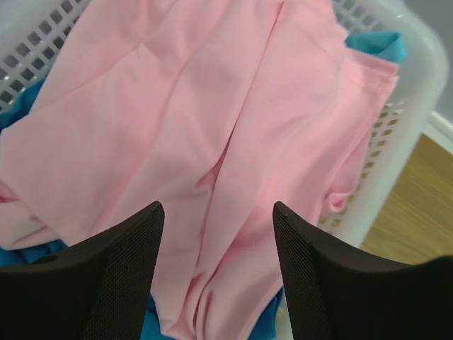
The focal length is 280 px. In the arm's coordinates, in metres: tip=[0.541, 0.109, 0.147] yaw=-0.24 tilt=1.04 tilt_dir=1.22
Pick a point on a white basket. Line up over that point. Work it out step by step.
White basket: at (35, 27)
Spot straight below the gripper: (207, 210)
Gap right in the picture: about -0.114 m
Gap up in the picture: about 0.115 m
Picture right, in the arm's axes = (cos(yaw), sin(yaw)) = (cos(-0.24), sin(-0.24)) = (0.971, -0.238)
Picture up, in the arm's axes = (-sin(yaw), cos(yaw)) = (0.238, 0.971)
Move = gap right * picture right + gap up * picture up = -0.114 * (0.971, -0.238) + 0.115 * (0.238, 0.971) = (-0.083, 0.139) m
New position = tip + move = (0.541, 0.109) + (-0.083, 0.139) = (0.458, 0.248) m
Length of the move = sqrt((-0.083)^2 + 0.139^2) = 0.162 m
Lined up before the move (within 0.02 m)? 0.162 >= 0.02, so no
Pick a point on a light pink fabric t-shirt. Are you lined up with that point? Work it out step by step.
Light pink fabric t-shirt: at (219, 109)
Spot straight below the gripper: (207, 210)
Gap right in the picture: about 0.007 m
Gap up in the picture: about 0.070 m
Picture right, in the arm's axes = (cos(yaw), sin(yaw)) = (cos(-0.24), sin(-0.24)) = (0.971, -0.238)
Picture up, in the arm's axes = (-sin(yaw), cos(yaw)) = (0.238, 0.971)
Move = gap right * picture right + gap up * picture up = 0.007 * (0.971, -0.238) + 0.070 * (0.238, 0.971) = (0.023, 0.066) m
New position = tip + move = (0.541, 0.109) + (0.023, 0.066) = (0.564, 0.175) m
Length of the move = sqrt(0.023^2 + 0.066^2) = 0.070 m
Lined up (within 0.02 m)? 0.070 >= 0.02, so no
